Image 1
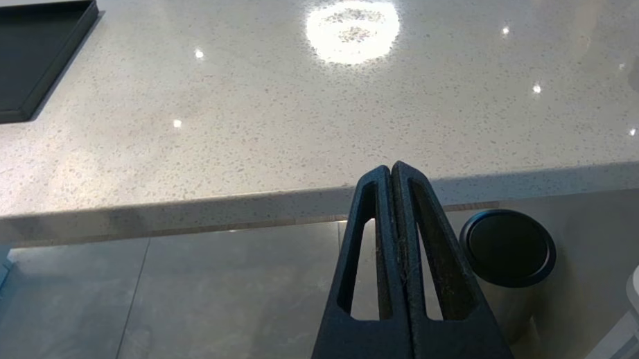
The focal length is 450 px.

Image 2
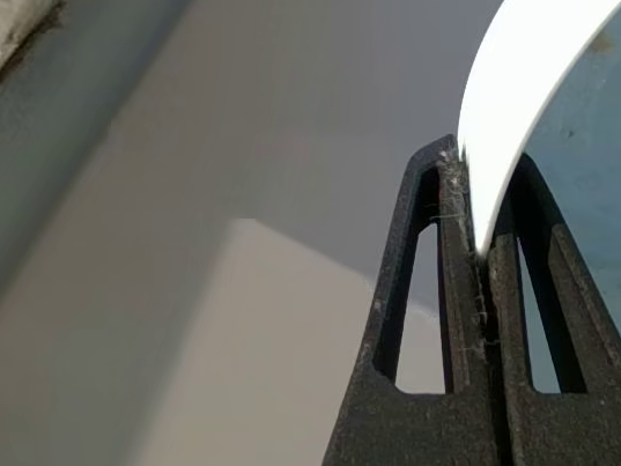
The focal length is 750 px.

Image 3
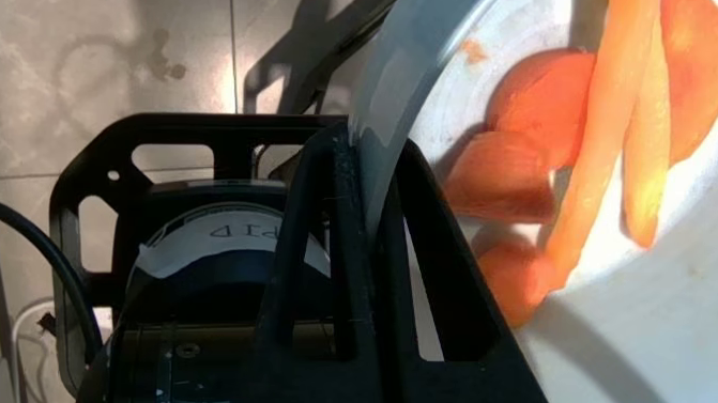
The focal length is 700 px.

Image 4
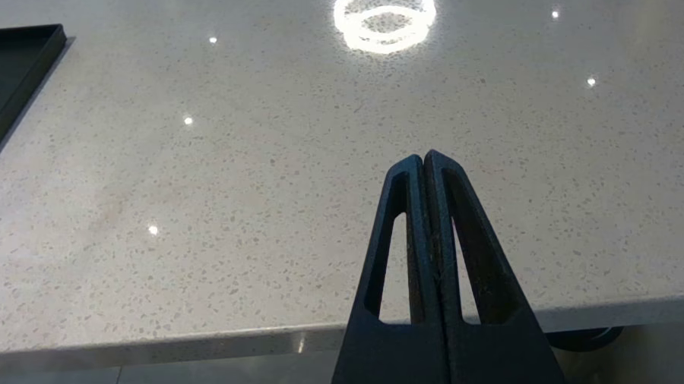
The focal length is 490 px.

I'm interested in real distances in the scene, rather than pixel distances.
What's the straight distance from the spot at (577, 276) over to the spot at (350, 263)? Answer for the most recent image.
14.6 centimetres.
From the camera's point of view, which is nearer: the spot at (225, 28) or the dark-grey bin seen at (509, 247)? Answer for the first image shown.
The spot at (225, 28).
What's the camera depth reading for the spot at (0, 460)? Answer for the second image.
19.5 centimetres.
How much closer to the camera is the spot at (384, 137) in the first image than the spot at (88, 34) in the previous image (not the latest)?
50.1 centimetres.
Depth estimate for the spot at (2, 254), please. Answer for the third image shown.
97.7 centimetres.
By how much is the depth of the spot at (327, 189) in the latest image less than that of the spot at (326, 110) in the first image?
7.3 centimetres.
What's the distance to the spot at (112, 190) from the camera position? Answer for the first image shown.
40.0 centimetres.
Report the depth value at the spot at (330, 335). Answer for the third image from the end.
26.1 centimetres.
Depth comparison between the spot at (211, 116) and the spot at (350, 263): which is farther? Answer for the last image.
The spot at (211, 116).
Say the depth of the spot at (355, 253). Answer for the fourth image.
32.8 centimetres.
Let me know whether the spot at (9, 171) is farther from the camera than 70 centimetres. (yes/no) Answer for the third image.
Yes.
